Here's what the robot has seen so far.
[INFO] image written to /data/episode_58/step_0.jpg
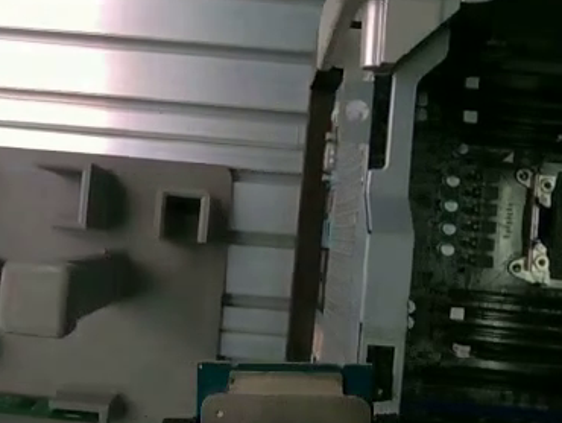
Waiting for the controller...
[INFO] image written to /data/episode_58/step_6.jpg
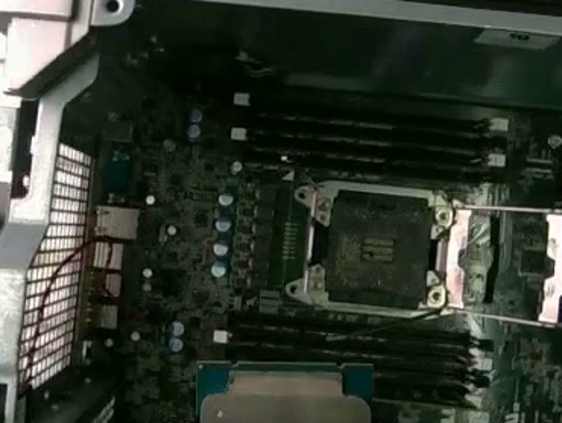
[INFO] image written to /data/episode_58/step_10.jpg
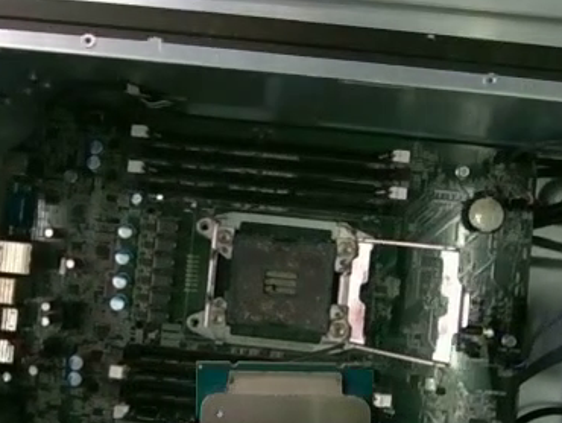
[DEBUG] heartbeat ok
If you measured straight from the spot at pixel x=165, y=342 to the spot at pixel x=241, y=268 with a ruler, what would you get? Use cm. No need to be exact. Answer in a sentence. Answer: distance from the spot at pixel x=165, y=342 to the spot at pixel x=241, y=268 is roughly 6 centimetres
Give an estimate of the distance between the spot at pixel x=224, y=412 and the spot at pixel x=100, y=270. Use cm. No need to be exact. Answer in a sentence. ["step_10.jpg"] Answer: The actual distance between the spot at pixel x=224, y=412 and the spot at pixel x=100, y=270 is close to 22 centimetres.
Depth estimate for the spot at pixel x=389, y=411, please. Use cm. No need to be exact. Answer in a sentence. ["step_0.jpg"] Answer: The distance from the camera to the spot at pixel x=389, y=411 is 21 centimetres.
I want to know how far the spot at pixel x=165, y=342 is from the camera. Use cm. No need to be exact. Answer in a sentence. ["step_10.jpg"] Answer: The spot at pixel x=165, y=342 has a depth from the camera of 35 centimetres.
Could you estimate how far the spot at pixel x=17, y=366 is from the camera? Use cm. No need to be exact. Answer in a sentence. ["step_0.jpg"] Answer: The spot at pixel x=17, y=366 sits 37 centimetres from the camera.
